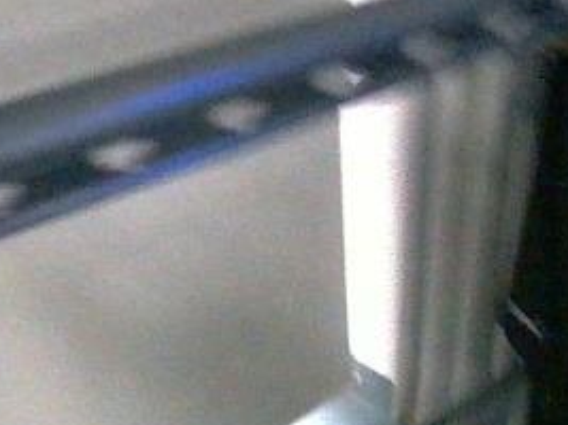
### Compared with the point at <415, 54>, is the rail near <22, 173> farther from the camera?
Nope

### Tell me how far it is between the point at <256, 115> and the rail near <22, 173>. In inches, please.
4 inches

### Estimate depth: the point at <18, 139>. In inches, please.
12 inches

